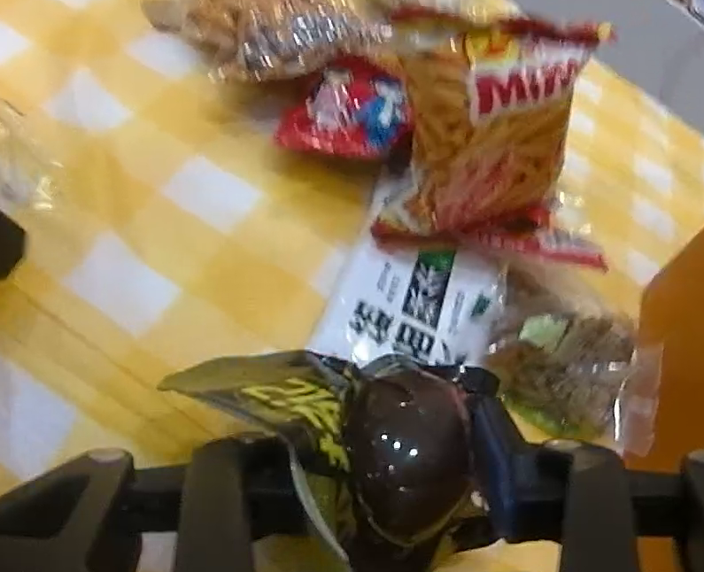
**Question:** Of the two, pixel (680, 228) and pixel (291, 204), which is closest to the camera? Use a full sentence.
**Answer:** Between pixel (680, 228) and pixel (291, 204), the one more in the foreground is pixel (291, 204).

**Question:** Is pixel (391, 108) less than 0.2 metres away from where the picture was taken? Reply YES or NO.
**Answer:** NO.

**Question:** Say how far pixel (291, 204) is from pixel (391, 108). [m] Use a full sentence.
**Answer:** The straight-line distance between pixel (291, 204) and pixel (391, 108) is 0.058 metres.

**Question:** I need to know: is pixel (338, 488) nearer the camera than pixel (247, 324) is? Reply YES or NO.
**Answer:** YES.

